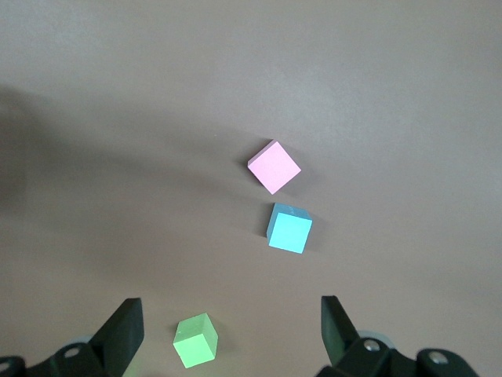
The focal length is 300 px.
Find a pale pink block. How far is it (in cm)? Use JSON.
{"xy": [274, 166], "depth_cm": 46.8}
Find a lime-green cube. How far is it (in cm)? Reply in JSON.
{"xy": [197, 341], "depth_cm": 55.0}
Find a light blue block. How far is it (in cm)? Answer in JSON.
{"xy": [290, 230], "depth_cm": 49.8}
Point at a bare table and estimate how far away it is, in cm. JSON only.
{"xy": [391, 118], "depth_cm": 51.3}
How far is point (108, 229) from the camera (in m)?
0.558
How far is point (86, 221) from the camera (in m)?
0.554
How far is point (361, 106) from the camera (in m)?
0.508
